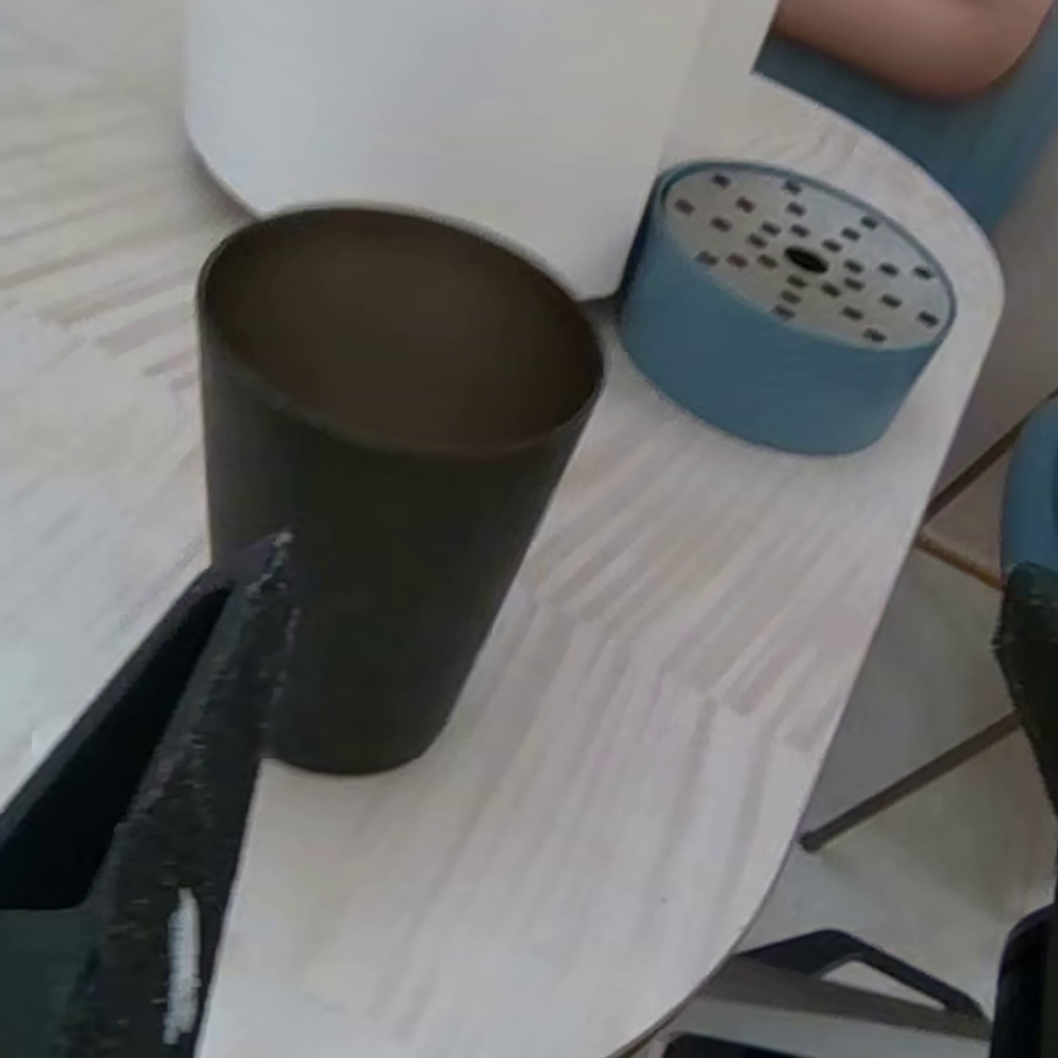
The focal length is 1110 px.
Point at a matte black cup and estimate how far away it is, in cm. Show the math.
Location: (400, 349)
Opposite edges: (395, 212), (420, 751)
Size in the image = √((420 - 395)² + (751 - 212)²) = 540 px
Actual size ≈ 13.2 cm
Depth = focal length · actual size / size in the image = 1110 · 13.2 / 540 = 27.1 cm
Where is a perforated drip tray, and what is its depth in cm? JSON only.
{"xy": [784, 239], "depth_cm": 43.0}
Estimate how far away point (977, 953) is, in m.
1.19
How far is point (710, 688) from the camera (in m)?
0.34
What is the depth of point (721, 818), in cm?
30.4
